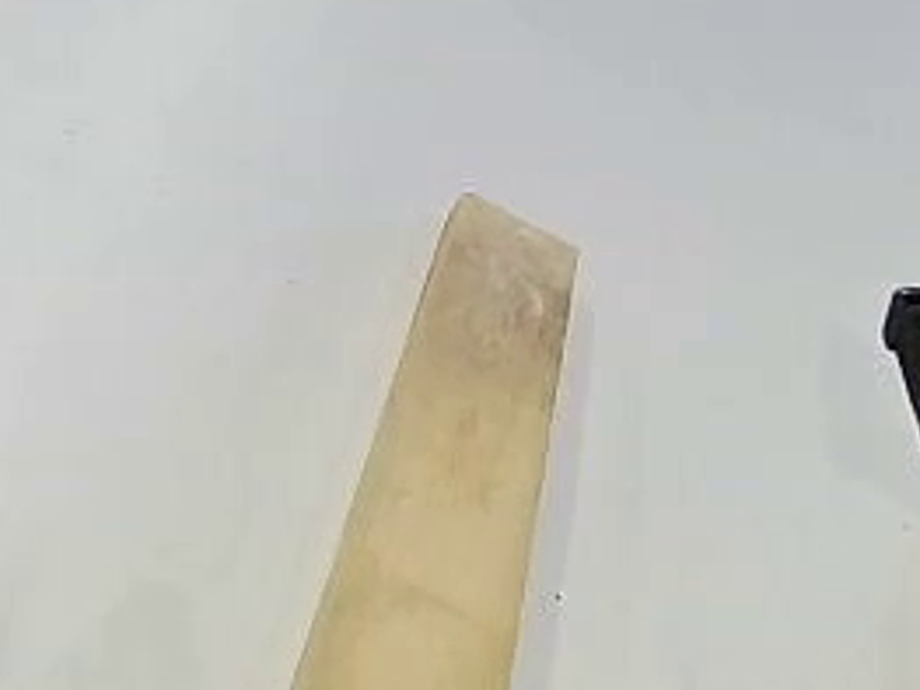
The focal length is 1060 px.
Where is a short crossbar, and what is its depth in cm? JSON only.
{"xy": [428, 604], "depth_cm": 13.9}
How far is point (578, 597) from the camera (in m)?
0.164
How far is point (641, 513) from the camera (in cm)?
17.9
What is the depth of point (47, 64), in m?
0.194
